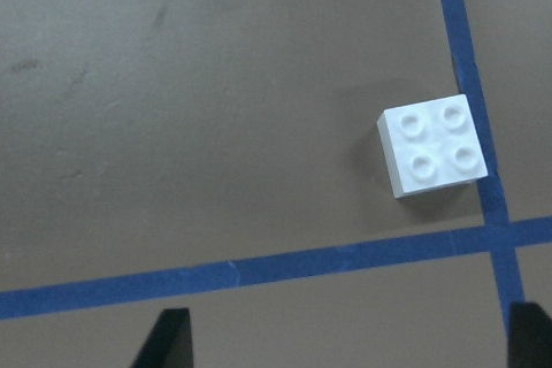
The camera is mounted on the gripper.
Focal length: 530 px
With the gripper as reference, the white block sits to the right.
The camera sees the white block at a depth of 19 cm.
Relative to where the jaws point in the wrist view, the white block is 5 cm up.
